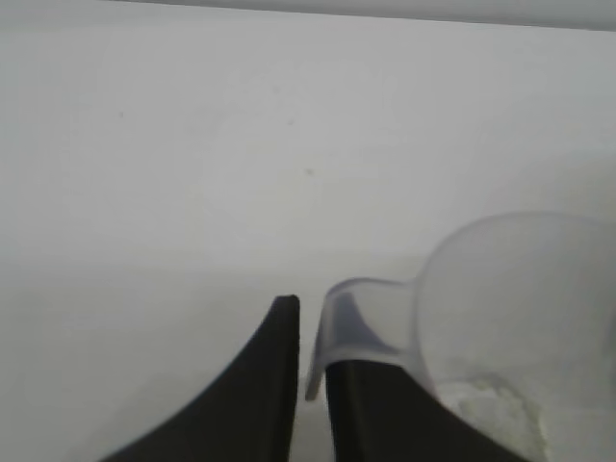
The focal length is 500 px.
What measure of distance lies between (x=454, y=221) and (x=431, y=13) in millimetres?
220

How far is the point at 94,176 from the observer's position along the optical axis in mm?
233

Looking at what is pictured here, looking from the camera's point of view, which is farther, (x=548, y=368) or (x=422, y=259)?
(x=422, y=259)

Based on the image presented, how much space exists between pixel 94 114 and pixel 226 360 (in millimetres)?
166

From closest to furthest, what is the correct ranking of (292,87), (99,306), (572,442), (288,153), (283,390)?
(283,390)
(572,442)
(99,306)
(288,153)
(292,87)

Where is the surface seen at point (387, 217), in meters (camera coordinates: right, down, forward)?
(0.033, 0.000, 0.227)

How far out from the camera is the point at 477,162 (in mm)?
260

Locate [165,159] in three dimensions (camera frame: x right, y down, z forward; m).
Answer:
(-0.073, -0.029, 0.245)

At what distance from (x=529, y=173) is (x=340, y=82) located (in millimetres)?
124

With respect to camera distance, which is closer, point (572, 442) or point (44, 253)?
point (572, 442)

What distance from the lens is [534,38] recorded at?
0.367 meters

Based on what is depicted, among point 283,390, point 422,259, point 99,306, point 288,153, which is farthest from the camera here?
point 288,153

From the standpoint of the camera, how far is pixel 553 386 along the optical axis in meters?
0.173

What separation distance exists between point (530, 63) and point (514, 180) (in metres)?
0.132

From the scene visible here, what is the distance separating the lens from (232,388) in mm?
80

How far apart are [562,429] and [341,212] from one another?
0.388 feet

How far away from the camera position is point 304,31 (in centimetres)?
35.3

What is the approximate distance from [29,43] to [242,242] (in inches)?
8.54

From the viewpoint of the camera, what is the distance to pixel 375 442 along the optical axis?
0.063 meters

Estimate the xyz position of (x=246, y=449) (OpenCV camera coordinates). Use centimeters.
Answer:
(-0.8, 2.8, 6.1)

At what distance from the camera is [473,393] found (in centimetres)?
17.0

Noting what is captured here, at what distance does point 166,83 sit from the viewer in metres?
0.293

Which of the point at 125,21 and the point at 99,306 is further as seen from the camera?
the point at 125,21
